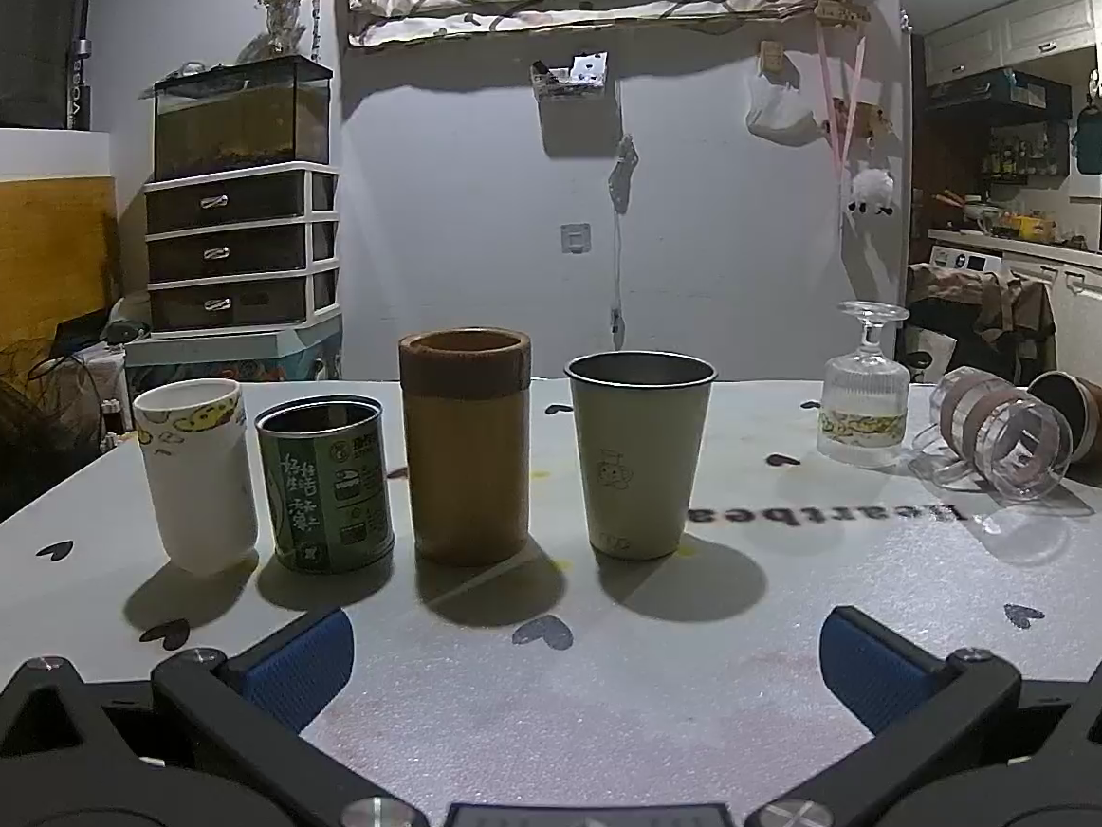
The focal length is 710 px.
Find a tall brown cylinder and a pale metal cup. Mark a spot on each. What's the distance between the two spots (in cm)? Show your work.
Tall brown cylinder: at (467, 444), depth ≈ 35.8 cm
Pale metal cup: at (641, 454), depth ≈ 36.3 cm
Difference in the image plane ≈ 8.9 cm
Depth difference = 36.3 - 35.8 = 0.5 cm
Total distance = sqrt(difference in the image plane^2 + depth difference^2) = sqrt(8.9^2 + 0.5^2) = 8.9 cm
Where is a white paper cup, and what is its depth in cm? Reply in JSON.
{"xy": [197, 474], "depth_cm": 32.9}
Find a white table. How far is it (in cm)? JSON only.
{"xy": [588, 703], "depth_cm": 27.3}
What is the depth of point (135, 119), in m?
1.163
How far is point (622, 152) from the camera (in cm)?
122.9
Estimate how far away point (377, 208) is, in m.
1.262
